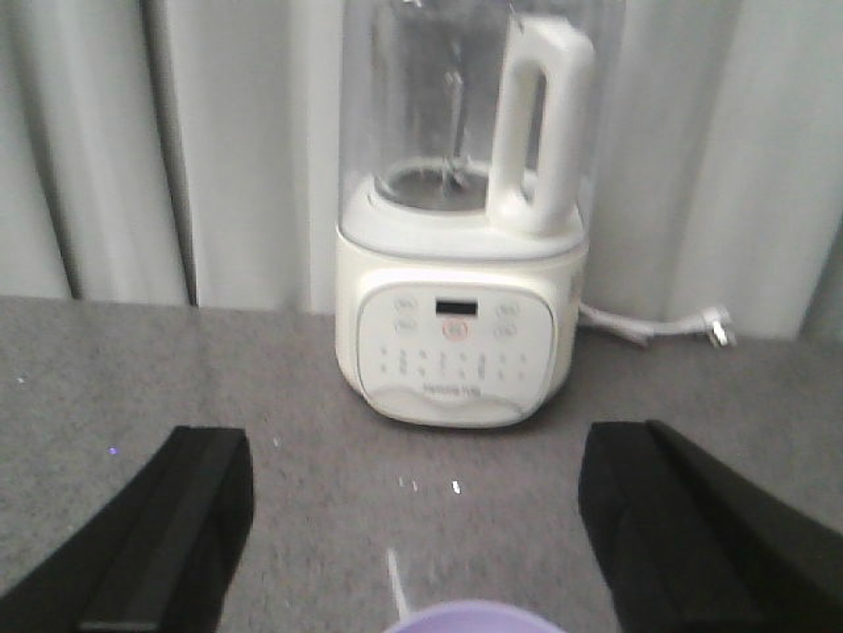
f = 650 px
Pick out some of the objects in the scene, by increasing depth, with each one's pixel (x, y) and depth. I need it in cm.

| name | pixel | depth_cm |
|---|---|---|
| white blender | [577, 153] | 44.5 |
| white power cord | [713, 322] | 65.1 |

